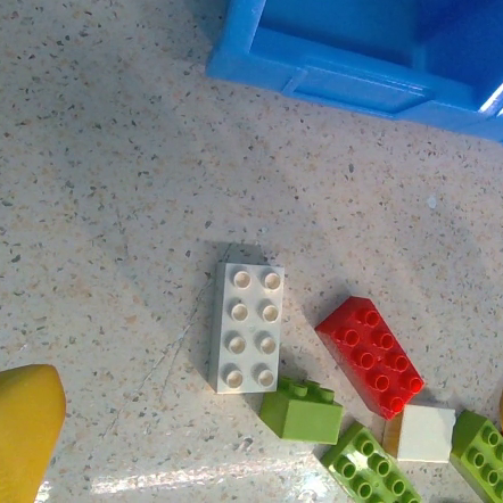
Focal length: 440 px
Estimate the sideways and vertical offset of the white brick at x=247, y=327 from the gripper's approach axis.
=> left 0.016 m; down 0.070 m
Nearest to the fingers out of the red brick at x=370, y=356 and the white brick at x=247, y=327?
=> the white brick
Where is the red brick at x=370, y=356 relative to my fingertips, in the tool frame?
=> right 0.049 m; down 0.099 m; forward 0.117 m
